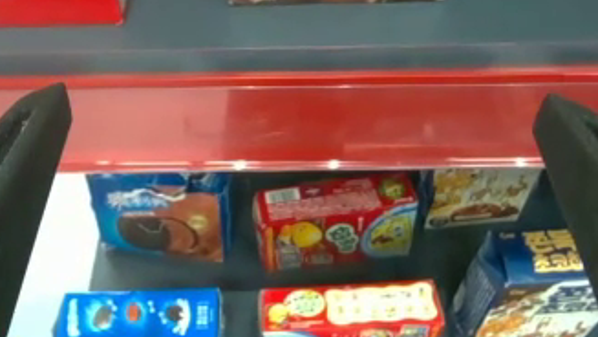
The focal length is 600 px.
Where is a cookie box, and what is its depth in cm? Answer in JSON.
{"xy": [333, 326], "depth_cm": 49.0}
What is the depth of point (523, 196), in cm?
60.7
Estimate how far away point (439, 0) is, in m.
0.242
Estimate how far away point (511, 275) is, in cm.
44.0
